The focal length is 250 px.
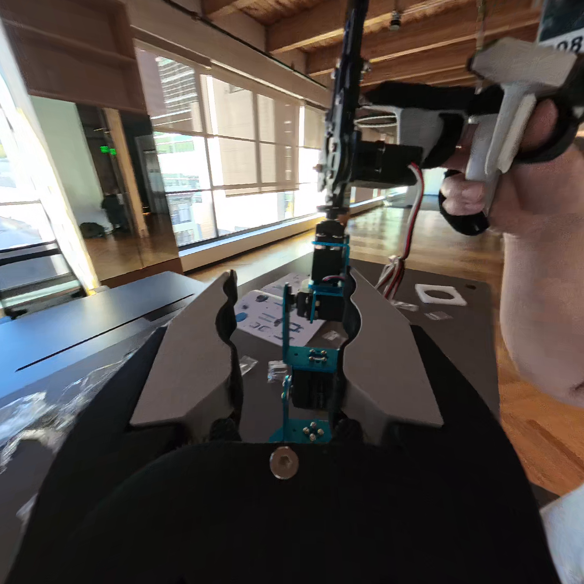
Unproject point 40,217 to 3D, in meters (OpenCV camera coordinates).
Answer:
(-2.620, -0.771, 2.551)

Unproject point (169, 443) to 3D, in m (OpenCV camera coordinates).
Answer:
(-0.029, 0.035, 0.058)

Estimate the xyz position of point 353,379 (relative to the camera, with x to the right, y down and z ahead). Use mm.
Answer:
(18, 25, 71)

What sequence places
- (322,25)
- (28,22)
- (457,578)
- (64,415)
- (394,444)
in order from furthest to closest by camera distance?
(322,25) > (28,22) > (64,415) > (394,444) > (457,578)

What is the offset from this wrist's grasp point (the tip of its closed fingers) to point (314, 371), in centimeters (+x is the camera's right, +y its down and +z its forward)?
(1.9, 7.8, 4.5)

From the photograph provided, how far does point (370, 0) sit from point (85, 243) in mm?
4355

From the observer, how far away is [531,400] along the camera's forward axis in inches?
66.63

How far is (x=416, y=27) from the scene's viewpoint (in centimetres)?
373.8

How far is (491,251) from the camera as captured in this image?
474.3cm

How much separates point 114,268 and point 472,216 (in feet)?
10.414

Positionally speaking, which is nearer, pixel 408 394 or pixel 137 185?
pixel 408 394

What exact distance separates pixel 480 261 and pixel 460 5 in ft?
11.988

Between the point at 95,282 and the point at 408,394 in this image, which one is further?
the point at 95,282

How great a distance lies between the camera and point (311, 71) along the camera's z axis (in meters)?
4.760

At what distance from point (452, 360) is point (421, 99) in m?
0.521

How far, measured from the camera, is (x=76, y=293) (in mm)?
1937

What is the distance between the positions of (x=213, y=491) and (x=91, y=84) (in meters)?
3.552

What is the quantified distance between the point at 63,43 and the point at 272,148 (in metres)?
3.461

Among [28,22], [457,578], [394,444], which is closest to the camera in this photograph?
[457,578]

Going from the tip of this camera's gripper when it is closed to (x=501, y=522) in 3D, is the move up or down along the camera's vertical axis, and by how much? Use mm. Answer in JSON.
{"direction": "down", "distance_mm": 57}

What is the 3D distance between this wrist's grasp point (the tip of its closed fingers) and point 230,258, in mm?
4572

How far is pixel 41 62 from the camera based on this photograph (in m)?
2.025

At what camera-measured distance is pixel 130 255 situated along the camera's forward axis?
2719 mm

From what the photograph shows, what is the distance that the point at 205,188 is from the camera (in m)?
4.030

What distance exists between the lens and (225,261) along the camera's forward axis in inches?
174.11

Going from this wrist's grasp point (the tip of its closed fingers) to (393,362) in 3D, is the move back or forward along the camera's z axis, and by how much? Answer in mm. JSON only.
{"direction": "back", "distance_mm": 76}

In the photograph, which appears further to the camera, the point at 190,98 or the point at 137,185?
the point at 190,98
